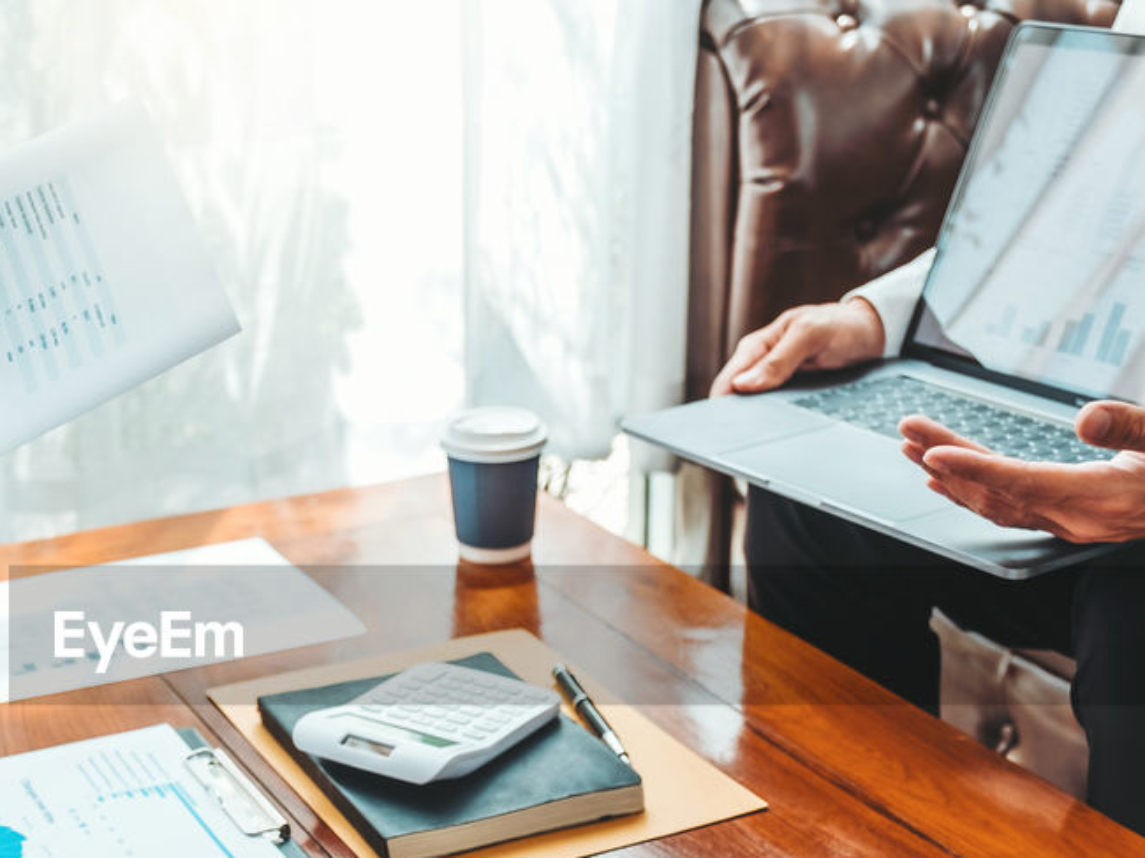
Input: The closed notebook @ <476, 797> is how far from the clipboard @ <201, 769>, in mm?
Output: About 159 millimeters.
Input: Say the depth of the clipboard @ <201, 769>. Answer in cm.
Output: About 126.0 centimeters.
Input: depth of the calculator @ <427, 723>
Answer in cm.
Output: About 123.9 centimeters.
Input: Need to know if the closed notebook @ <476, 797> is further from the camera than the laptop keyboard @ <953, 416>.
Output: No.
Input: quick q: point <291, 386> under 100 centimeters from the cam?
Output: No.
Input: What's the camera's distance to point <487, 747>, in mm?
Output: About 1214 millimeters.
